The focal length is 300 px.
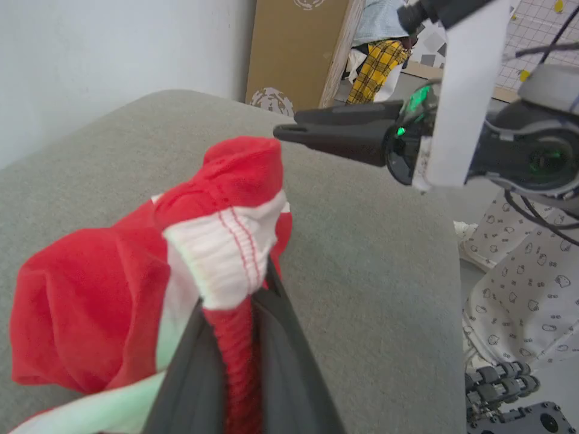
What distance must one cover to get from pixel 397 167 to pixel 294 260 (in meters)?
0.113

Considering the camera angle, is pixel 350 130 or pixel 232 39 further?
pixel 232 39

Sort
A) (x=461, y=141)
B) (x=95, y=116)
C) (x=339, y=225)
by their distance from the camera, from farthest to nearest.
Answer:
(x=95, y=116) > (x=339, y=225) > (x=461, y=141)

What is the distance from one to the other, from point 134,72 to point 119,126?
0.213m

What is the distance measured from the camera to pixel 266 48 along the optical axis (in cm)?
80.1

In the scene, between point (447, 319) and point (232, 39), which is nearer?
point (447, 319)

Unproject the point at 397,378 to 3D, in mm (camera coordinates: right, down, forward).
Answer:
(74, 112, 216)

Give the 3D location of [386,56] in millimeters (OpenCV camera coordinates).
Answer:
(349, -580, 1096)

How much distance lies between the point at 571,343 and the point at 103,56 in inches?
36.12

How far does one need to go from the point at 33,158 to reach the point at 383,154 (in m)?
0.353

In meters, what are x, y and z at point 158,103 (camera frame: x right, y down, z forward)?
(-0.204, -0.178, 0.440)

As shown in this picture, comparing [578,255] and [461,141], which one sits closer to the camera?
[461,141]

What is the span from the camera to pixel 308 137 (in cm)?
22.4

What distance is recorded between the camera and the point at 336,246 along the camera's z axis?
289 mm

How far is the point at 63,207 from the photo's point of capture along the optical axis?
0.796 ft

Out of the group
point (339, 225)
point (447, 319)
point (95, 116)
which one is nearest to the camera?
point (447, 319)

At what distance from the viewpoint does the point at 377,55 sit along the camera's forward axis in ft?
3.601

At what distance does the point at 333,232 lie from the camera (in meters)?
0.301

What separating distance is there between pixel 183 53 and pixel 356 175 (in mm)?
482

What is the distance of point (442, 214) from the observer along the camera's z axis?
364 mm

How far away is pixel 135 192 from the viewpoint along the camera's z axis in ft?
0.897

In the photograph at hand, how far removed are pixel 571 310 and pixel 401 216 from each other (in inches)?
15.46

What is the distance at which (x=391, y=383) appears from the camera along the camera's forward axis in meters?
0.213
